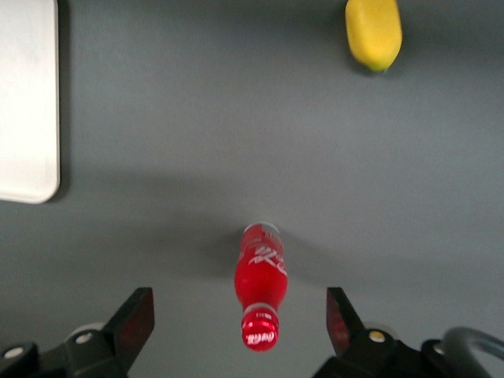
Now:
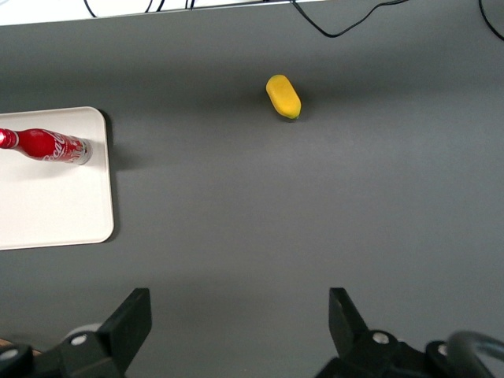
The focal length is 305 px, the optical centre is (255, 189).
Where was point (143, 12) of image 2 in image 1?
out of view
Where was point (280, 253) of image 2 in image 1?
[300, 270]
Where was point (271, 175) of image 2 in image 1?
[315, 154]
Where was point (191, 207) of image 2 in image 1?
[182, 178]
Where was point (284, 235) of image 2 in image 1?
[312, 247]
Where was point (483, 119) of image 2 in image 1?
out of view
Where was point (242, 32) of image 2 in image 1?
out of view
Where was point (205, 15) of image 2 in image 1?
out of view
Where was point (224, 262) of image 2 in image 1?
[216, 266]
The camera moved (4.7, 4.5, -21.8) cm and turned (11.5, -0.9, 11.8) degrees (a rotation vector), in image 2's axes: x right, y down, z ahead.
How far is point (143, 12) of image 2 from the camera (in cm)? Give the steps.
Same point in image 1: out of view, so can't triangulate
Estimated depth ≈ 59.5 cm
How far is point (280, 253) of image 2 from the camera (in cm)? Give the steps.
Same point in image 1: (300, 270)
Lens distortion: small
Corrected for the turn = (300, 270) rotated by (-11.5, 0.9, -11.8) degrees = (332, 327)
Shift in y = 327 − 253 = 74 px
Pixels from centre = 327 − 189 = 138 px
Depth = (focal length × move down − pixels from centre × move ahead) / shift = (305 × 4.5 − 138 × (-21.8)) / 74 = (1372.5 − (-3008.4)) / 74 = 4380.9 / 74 = 59.2 cm
